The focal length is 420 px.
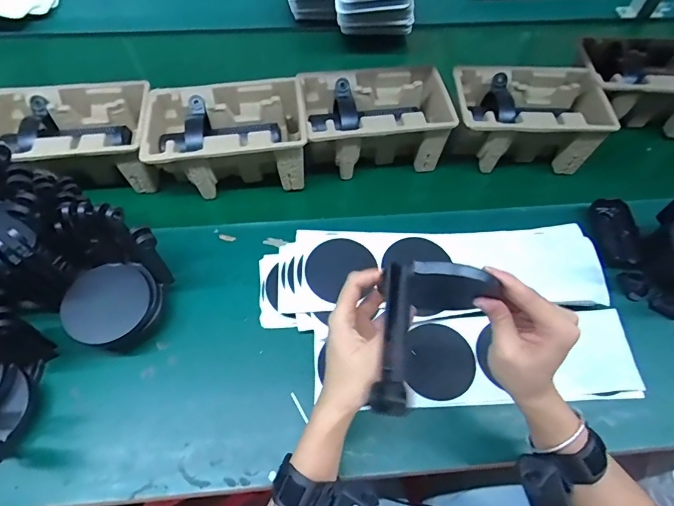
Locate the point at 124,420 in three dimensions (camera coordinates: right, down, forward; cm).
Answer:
(-24.8, 19.5, 48.4)

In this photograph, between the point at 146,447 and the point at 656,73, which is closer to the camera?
the point at 146,447

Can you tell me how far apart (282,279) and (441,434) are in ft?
0.892

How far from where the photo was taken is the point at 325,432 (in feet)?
1.177

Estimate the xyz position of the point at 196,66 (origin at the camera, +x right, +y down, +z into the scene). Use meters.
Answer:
(-0.435, -0.575, 1.283)

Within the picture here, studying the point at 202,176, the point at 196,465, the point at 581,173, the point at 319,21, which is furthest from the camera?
the point at 319,21

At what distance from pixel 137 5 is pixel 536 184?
1.191m

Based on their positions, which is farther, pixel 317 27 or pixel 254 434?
pixel 317 27

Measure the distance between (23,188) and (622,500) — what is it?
65.1 cm

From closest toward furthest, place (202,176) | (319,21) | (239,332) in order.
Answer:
(239,332) < (202,176) < (319,21)

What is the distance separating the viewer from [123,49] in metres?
1.267

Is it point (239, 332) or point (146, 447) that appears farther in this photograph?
point (239, 332)

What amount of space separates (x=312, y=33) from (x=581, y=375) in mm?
838

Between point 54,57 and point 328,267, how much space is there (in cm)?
124.8

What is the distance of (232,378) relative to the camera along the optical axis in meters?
0.513

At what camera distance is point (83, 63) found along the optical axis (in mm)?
1277

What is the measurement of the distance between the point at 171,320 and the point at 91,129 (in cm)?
31.8

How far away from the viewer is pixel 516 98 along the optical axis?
2.228 ft

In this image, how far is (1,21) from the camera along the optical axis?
34.37 inches

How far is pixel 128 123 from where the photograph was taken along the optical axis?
63.2 centimetres

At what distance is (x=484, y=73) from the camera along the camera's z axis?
2.212ft

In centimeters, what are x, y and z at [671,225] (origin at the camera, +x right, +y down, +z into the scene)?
(45.8, -3.7, 56.9)

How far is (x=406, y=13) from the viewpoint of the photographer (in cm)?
84.0
